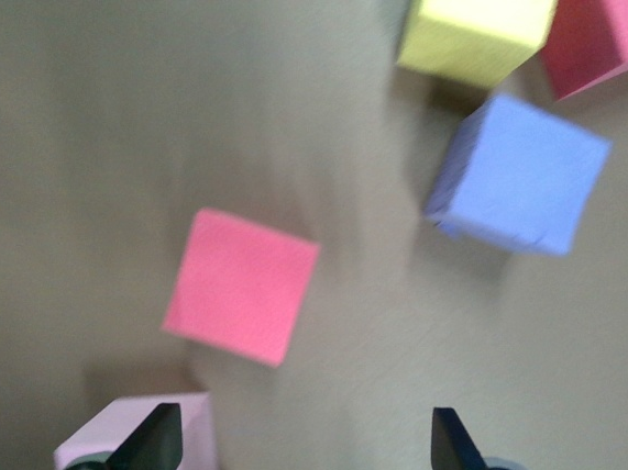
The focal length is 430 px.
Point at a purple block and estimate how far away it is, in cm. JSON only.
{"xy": [522, 167], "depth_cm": 20.1}
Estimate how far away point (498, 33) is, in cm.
19.2
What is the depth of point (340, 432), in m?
0.271
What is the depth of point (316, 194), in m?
0.256
